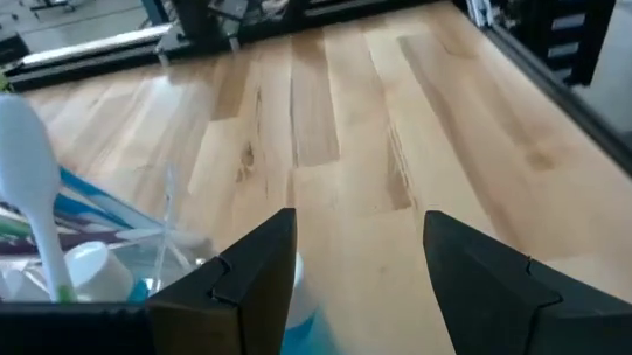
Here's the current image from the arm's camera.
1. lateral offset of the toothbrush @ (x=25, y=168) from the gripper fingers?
9.1 centimetres to the left
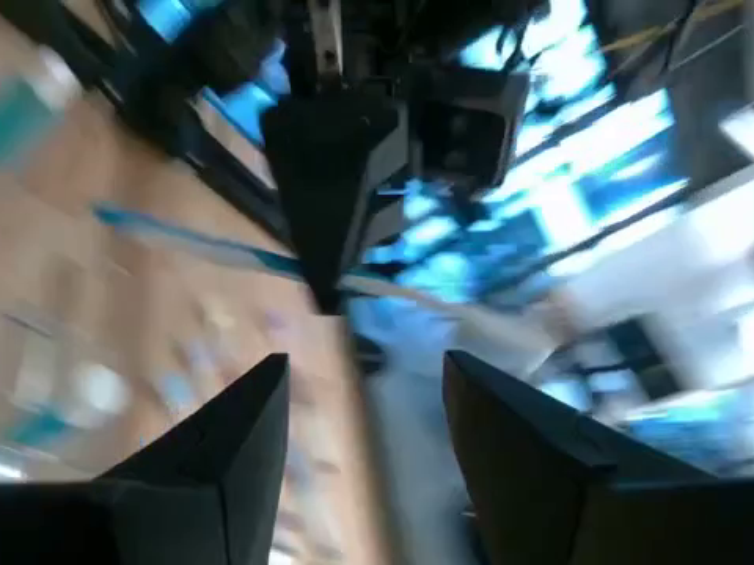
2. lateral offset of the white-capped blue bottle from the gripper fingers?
23.2 centimetres to the left
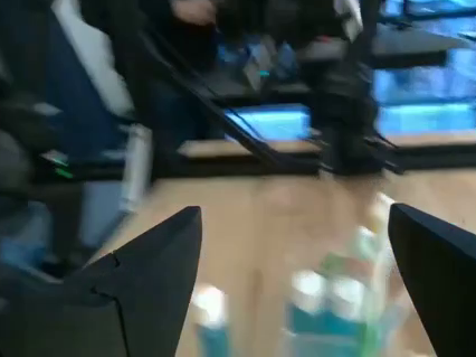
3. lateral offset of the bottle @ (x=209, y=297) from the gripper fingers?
5.5 centimetres to the left
